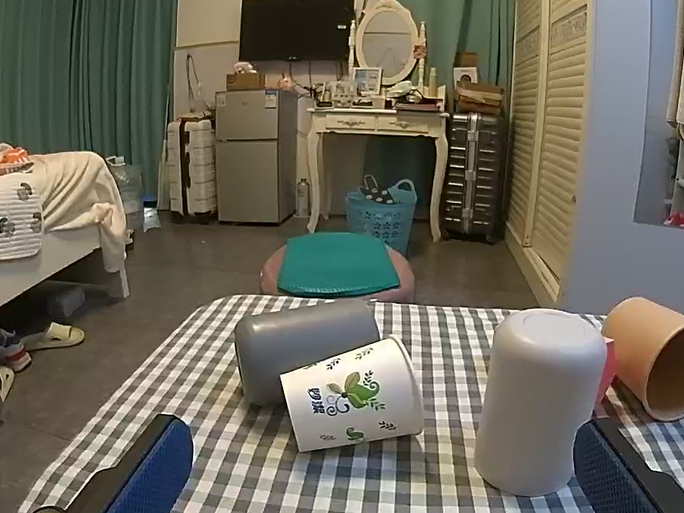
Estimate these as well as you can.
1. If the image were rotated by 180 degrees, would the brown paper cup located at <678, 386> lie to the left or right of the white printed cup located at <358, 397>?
left
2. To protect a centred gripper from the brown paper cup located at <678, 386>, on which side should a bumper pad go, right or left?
right
